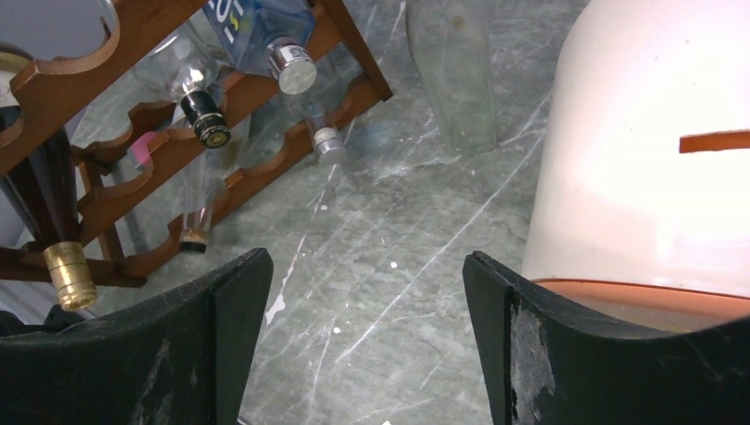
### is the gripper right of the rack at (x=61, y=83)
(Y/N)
Y

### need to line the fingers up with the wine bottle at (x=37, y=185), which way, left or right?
Left

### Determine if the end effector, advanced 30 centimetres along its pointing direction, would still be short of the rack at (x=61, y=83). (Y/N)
N

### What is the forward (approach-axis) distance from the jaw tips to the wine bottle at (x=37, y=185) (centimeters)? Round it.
~16 centimetres

